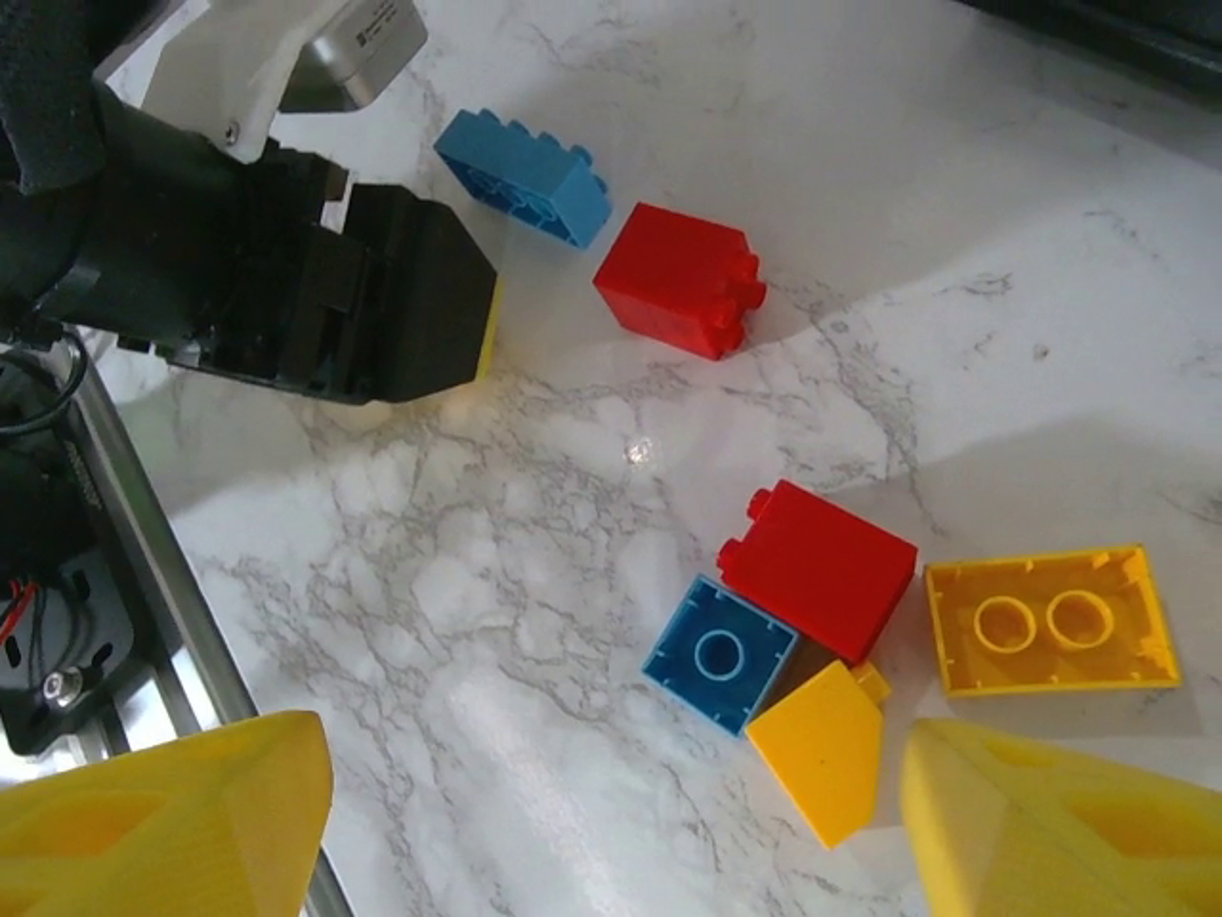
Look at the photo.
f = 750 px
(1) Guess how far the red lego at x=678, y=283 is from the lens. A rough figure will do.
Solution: 0.23 m
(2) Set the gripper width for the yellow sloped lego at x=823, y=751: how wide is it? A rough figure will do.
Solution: 0.03 m
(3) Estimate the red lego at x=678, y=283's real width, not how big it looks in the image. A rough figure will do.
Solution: 0.05 m
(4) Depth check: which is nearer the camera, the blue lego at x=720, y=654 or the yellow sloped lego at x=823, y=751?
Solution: the yellow sloped lego
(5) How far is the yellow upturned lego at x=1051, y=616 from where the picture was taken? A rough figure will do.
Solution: 0.17 m
